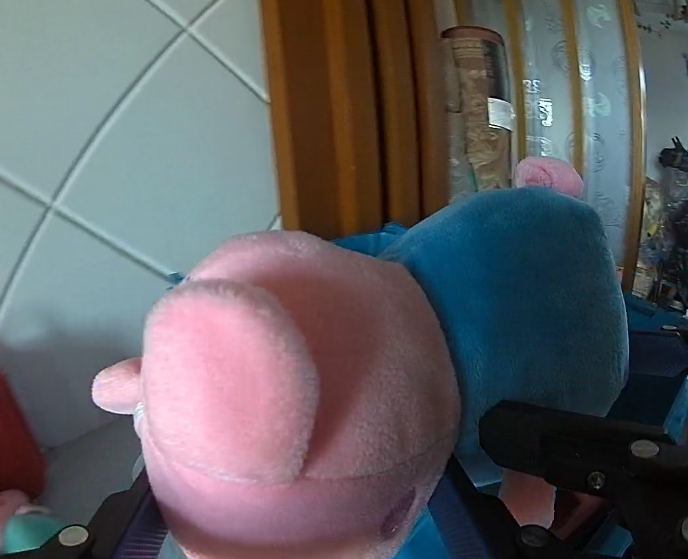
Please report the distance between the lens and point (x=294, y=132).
about 74.0 centimetres
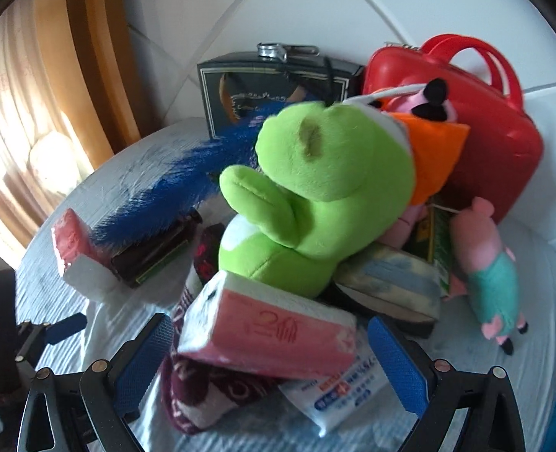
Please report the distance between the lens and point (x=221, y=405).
about 14.6 centimetres
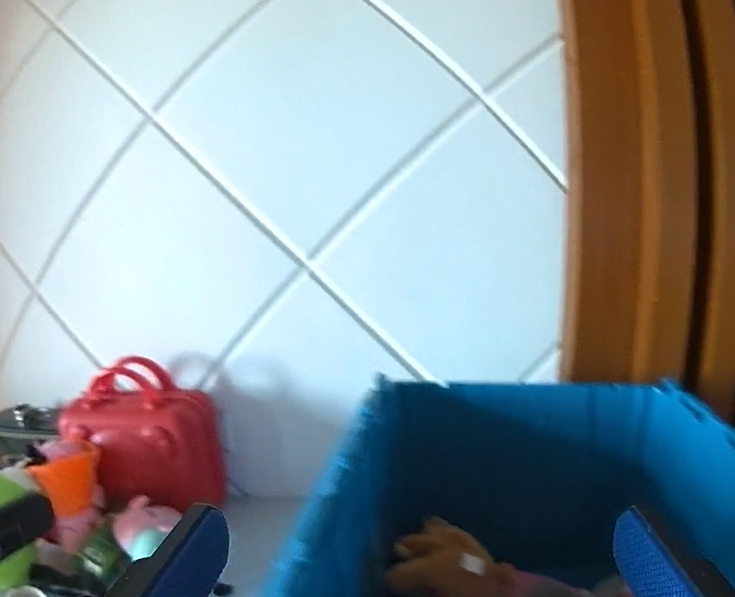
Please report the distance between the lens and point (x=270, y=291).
about 79.7 centimetres
